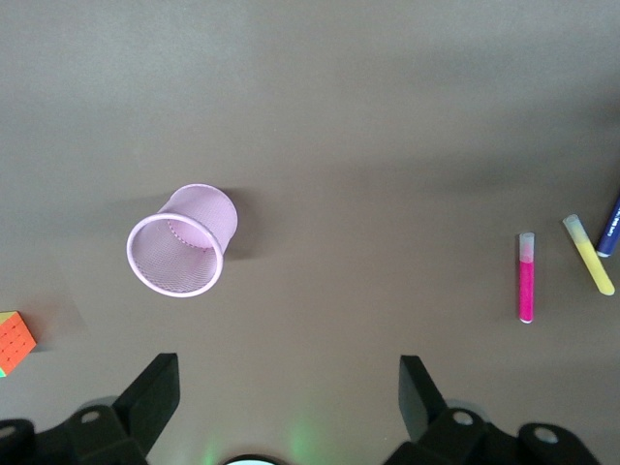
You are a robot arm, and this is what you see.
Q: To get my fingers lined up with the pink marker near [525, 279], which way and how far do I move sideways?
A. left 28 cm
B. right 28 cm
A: B
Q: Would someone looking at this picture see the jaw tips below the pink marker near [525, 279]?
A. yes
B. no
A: A
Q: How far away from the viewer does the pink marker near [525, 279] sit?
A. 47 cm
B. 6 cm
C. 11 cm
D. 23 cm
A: A
